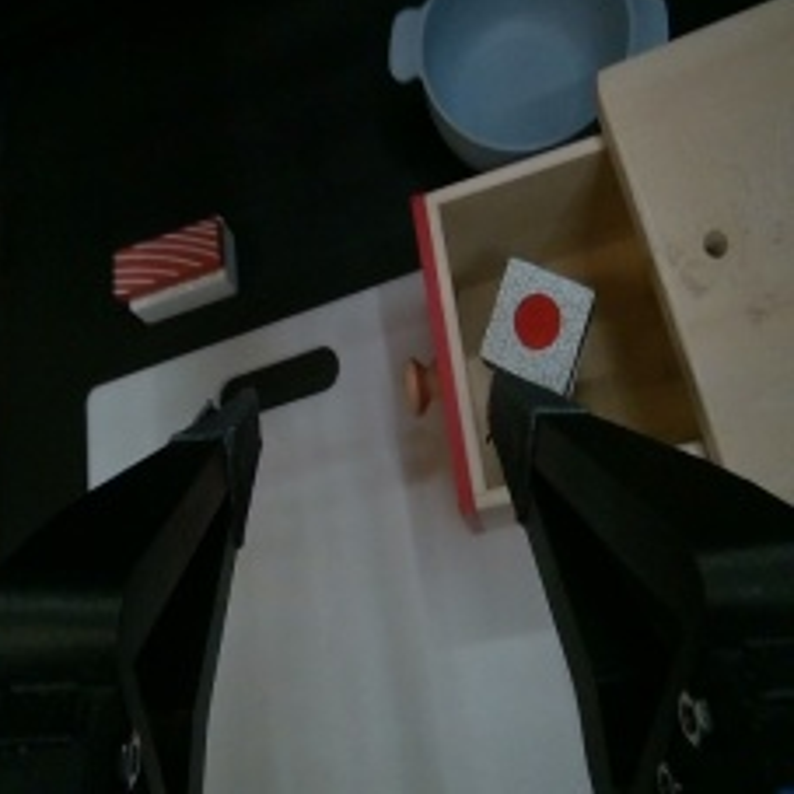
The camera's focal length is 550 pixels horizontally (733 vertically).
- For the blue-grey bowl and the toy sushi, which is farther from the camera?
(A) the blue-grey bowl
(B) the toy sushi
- (A) the blue-grey bowl
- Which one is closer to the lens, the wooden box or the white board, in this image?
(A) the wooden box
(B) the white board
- (A) the wooden box
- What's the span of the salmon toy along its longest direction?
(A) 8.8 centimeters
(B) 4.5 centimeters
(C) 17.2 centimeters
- (A) 8.8 centimeters
